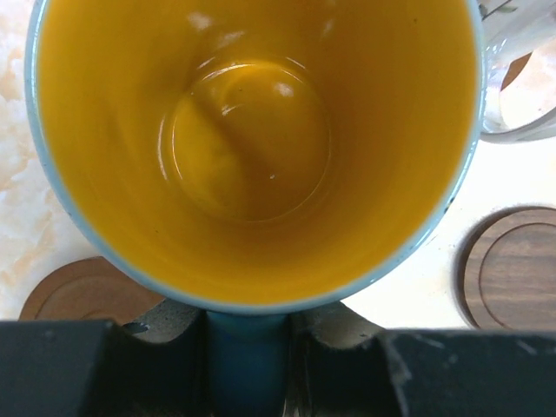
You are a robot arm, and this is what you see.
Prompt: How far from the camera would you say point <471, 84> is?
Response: around 2.8 inches

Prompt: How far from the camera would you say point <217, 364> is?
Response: around 3.6 inches

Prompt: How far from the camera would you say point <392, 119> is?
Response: around 3.8 inches

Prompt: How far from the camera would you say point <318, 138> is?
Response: around 5.5 inches

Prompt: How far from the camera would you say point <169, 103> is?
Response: around 5.0 inches

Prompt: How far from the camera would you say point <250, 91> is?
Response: around 5.4 inches

